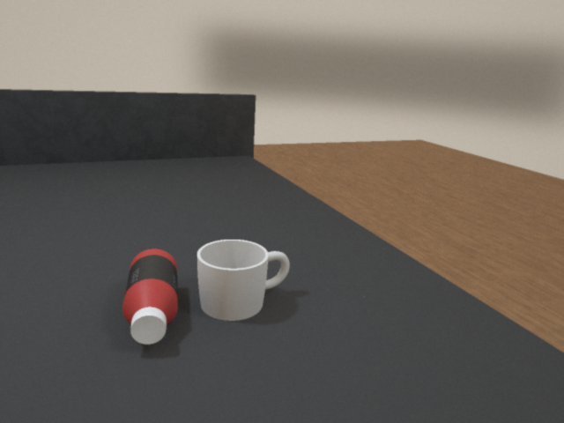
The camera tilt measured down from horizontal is 20 deg.
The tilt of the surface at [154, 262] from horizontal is 7 deg.
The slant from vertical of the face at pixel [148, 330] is 0 deg.
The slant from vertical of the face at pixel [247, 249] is 1 deg.
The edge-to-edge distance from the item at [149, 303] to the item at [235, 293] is 0.022 m.
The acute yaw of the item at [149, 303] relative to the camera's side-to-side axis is 77 deg.
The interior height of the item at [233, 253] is 0.053 m.
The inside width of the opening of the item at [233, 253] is 0.069 m.
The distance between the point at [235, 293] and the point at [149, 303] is 0.085 m.
